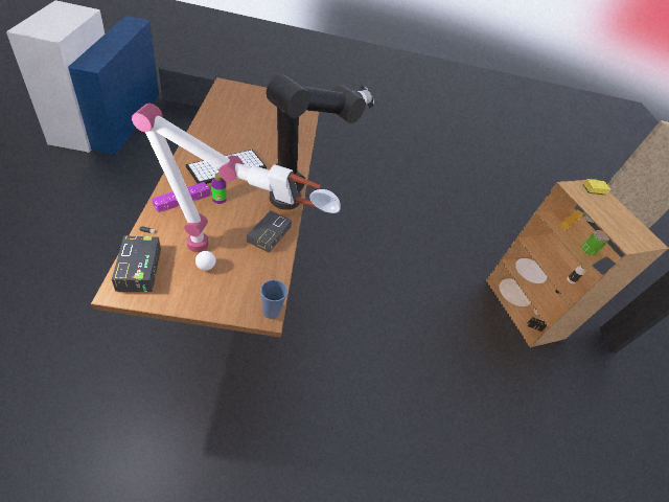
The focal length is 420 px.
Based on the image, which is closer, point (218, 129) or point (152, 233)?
point (152, 233)

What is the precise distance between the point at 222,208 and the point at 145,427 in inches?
40.79

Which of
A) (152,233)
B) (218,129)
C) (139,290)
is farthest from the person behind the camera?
(218,129)

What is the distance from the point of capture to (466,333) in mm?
2496

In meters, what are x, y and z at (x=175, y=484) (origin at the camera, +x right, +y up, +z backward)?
(-0.648, -0.949, -1.715)

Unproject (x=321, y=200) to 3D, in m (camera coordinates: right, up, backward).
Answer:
(-0.037, 0.144, -1.200)

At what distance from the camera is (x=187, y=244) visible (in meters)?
1.424

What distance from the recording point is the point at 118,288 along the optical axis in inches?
50.01

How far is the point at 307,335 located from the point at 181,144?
137.8 centimetres

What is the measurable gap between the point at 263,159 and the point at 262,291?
78.1cm

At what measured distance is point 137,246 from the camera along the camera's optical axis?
1.335 meters

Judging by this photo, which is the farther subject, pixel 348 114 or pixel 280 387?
pixel 280 387

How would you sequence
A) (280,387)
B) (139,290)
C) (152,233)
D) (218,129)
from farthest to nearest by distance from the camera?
(280,387)
(218,129)
(152,233)
(139,290)

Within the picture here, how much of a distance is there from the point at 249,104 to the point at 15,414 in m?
1.733

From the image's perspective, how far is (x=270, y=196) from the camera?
165.6 cm

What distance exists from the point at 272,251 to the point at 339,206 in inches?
17.34

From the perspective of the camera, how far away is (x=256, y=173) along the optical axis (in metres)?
1.196

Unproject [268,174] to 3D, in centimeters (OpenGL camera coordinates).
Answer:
(-18.1, 21.0, -115.2)

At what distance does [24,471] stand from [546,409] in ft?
7.944

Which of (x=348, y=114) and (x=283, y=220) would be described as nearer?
(x=348, y=114)

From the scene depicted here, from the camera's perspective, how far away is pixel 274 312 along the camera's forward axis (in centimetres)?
128.4

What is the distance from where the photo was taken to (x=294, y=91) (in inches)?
50.35

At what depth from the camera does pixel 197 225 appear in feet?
4.450
